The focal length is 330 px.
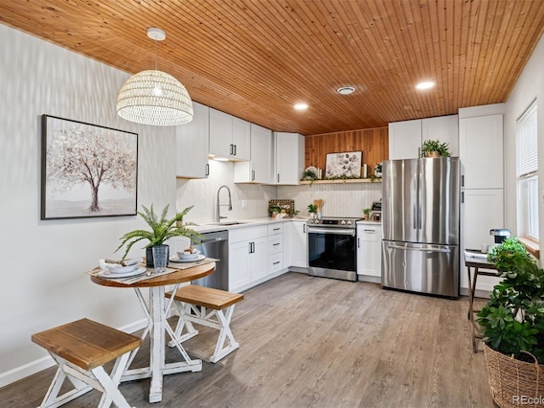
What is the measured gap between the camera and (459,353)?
8.66ft

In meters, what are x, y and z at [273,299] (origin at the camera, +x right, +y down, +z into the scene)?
(0.02, 1.17, 4.03)

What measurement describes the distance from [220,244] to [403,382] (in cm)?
235

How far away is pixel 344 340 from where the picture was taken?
289 centimetres

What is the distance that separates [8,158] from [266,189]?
13.6ft

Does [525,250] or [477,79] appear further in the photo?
[477,79]

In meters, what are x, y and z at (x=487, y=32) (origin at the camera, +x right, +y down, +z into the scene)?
(1.50, -1.20, 2.31)

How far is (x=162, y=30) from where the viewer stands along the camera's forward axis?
7.38ft

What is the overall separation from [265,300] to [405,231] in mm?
2008

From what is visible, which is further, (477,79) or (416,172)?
(416,172)

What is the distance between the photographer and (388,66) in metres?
2.89

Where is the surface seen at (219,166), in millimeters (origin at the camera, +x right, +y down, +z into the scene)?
(-775, -560, 4846)

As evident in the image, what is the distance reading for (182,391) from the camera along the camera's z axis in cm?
212

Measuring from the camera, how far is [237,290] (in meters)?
4.25

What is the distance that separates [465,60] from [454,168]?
1.55m

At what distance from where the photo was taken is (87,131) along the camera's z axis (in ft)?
8.69

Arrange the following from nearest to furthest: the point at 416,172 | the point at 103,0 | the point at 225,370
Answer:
1. the point at 103,0
2. the point at 225,370
3. the point at 416,172

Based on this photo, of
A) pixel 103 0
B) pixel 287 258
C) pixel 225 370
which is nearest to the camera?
pixel 103 0

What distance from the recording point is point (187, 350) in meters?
2.68

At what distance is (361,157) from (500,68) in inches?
102

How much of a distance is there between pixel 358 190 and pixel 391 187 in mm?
1132

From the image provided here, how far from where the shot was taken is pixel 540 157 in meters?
2.38

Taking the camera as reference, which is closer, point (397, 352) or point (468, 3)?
point (468, 3)
